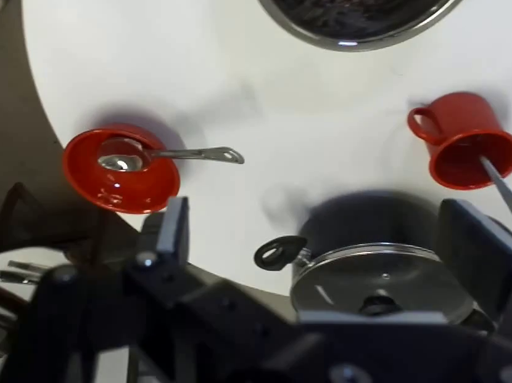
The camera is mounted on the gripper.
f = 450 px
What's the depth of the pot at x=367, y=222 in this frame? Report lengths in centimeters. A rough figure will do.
59 cm
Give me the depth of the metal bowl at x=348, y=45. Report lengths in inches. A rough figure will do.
17 in
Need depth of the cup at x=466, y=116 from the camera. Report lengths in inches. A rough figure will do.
19 in
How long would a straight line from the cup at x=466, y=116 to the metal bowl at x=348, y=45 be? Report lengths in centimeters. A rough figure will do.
15 cm
